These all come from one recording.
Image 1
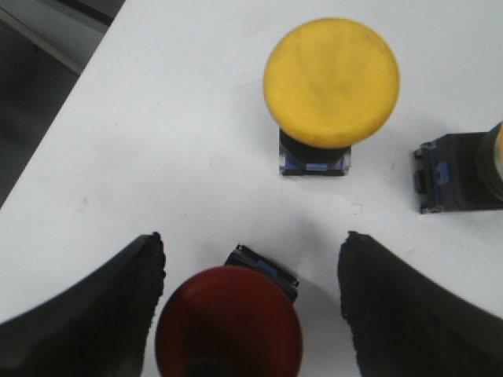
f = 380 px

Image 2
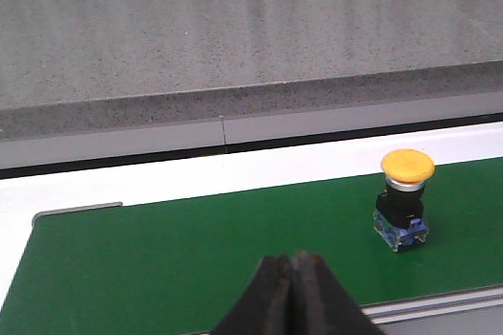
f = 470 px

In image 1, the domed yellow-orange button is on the right.
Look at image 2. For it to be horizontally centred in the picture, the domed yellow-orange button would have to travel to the left.
